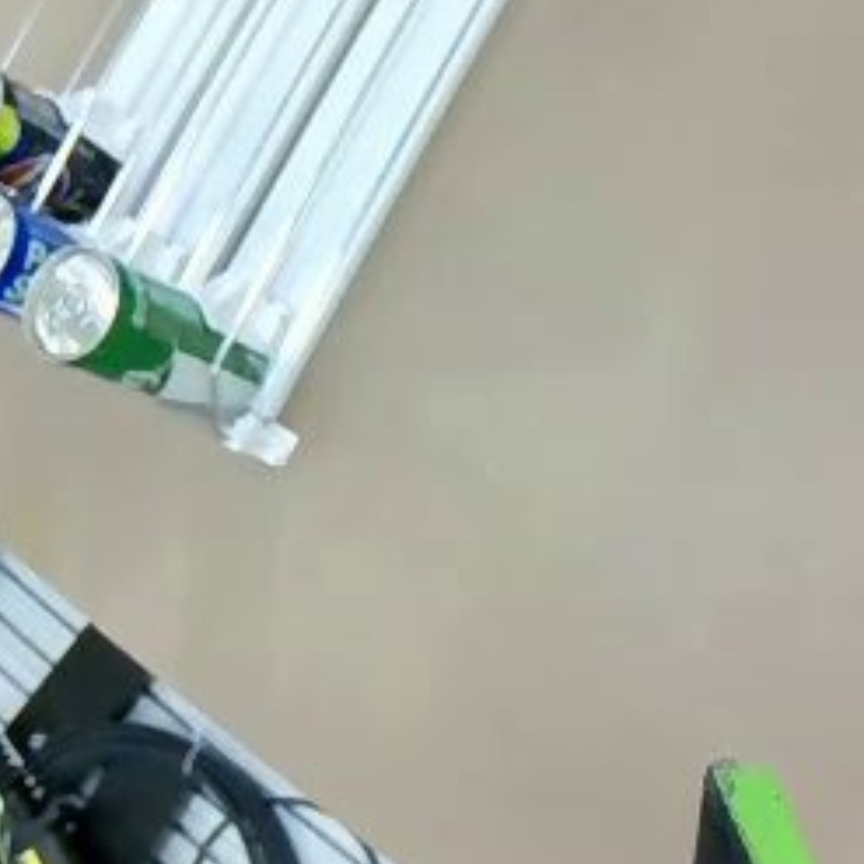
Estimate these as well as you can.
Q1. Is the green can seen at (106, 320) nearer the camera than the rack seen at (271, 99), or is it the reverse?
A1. green can

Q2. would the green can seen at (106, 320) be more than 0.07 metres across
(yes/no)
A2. no

